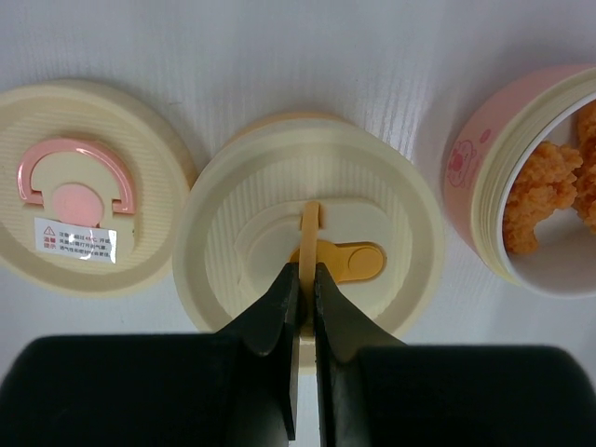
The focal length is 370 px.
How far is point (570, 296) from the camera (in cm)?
18.5
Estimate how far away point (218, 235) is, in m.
0.154
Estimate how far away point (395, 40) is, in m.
0.178
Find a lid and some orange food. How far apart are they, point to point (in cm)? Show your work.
Lid: pixel (98, 174), depth ≈ 17.8 cm
Orange food: pixel (543, 188), depth ≈ 16.2 cm
Offset across the image ≈ 20.9 cm
Depth offset = 17.8 − 16.2 = 1.6 cm
Distance = √(offset across the image² + depth offset²) = √(20.9² + 1.6²) = 21.0 cm
